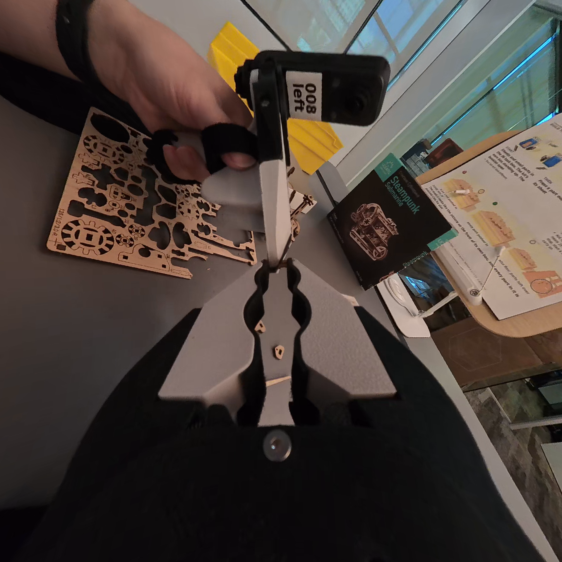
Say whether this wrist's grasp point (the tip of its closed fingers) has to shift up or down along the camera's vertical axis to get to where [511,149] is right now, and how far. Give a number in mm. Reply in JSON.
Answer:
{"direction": "up", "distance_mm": 222}

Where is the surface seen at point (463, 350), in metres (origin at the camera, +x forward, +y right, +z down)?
(2.261, 1.750, 0.667)

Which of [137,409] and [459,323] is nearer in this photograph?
[137,409]

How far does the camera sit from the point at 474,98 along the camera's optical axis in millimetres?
3065

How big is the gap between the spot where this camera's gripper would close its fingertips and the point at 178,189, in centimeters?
17.5

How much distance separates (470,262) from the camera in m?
0.393

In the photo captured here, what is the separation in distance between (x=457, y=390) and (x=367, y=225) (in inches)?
15.24

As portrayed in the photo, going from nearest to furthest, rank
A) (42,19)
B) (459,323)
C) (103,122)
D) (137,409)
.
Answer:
(137,409) < (42,19) < (103,122) < (459,323)

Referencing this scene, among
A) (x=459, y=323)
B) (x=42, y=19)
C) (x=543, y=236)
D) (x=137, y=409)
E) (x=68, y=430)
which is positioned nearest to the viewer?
(x=137, y=409)

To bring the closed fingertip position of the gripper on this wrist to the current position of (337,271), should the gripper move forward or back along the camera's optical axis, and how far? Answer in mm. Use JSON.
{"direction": "forward", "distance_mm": 276}

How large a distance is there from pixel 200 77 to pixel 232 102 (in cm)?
2.5

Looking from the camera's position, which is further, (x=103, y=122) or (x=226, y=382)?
(x=103, y=122)

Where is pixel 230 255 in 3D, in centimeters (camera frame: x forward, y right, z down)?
(26.8, -5.7, -2.9)

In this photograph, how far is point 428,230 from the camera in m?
0.376

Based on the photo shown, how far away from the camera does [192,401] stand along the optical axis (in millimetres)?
63

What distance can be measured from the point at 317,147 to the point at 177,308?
0.518 m

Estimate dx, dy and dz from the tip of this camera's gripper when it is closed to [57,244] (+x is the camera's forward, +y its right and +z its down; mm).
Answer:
(8, -151, -12)

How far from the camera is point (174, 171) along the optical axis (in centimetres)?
19.9

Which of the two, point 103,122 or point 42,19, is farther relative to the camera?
point 103,122

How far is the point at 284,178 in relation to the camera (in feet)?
0.487

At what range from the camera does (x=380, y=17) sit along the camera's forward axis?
2.312 m

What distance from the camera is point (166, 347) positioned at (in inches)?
3.06

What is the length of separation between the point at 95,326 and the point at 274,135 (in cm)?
16.9

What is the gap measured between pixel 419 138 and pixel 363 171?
791mm

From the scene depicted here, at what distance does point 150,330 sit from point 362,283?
378mm

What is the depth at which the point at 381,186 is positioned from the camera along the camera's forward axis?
44.3 cm

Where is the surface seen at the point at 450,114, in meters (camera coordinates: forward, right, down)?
(3.143, 2.253, -2.218)
